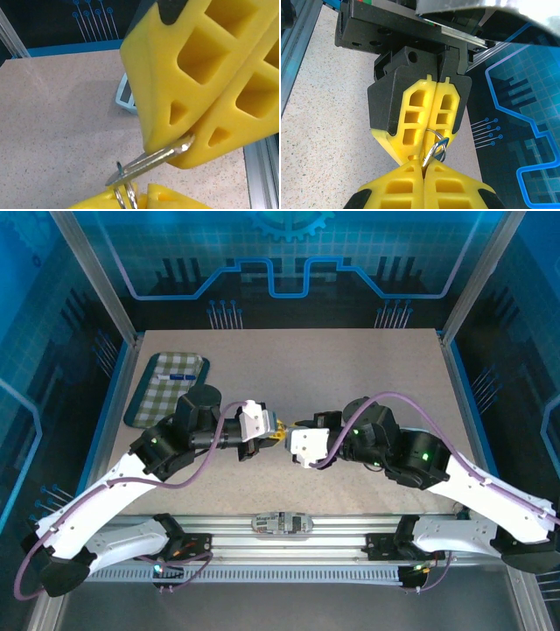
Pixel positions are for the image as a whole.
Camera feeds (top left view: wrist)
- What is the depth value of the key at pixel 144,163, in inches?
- Approximately 3in
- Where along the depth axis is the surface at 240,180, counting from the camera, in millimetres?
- Approximately 409mm
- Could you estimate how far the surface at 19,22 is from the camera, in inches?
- Approximately 32in
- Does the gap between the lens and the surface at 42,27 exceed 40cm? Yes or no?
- Yes
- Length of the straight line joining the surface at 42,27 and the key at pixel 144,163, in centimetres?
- Approximately 84cm
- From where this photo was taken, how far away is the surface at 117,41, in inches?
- Approximately 31in
